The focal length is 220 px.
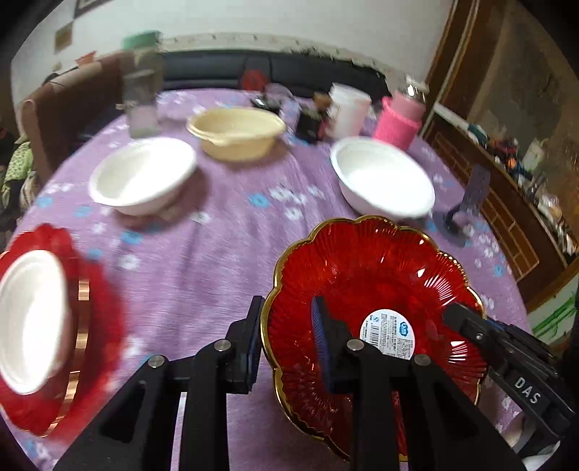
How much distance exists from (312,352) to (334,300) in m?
0.04

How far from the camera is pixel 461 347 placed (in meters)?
0.12

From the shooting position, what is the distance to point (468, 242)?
0.31 meters

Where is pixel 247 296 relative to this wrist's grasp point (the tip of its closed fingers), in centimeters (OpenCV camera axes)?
(-3.6, 1.0, 5.4)

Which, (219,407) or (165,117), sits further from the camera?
(165,117)

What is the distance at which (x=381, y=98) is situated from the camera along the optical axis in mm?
1211

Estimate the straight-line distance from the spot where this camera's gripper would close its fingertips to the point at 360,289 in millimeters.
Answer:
56

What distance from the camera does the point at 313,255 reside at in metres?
0.14

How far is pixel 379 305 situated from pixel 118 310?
210mm

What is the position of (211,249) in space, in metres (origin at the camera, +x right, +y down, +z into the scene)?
(-0.074, 0.005, 0.204)

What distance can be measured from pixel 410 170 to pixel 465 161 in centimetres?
96.1

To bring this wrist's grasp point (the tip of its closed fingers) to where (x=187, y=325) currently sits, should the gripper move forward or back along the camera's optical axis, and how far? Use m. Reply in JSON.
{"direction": "forward", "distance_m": 0.024}

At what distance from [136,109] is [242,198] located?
287mm

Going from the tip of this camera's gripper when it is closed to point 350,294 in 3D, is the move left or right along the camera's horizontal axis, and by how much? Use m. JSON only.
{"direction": "right", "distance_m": 0.043}

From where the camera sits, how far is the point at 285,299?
121 millimetres

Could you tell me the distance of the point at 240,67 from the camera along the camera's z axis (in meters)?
1.04

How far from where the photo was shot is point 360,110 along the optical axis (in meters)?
0.37

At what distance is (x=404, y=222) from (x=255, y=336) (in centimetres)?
27.6

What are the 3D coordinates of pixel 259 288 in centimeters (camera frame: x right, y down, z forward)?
(-2.6, 3.9, 19.1)

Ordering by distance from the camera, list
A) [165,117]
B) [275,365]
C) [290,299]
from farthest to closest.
[165,117] > [290,299] > [275,365]

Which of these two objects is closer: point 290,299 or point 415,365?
point 415,365

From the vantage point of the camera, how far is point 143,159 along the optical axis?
232 mm

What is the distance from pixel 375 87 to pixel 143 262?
1.65m

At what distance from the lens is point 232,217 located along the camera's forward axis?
23.5 cm

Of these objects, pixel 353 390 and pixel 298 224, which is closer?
pixel 353 390

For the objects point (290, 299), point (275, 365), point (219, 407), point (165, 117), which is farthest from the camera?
point (165, 117)

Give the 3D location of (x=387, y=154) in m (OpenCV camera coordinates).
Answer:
(0.153, -0.139, 0.305)
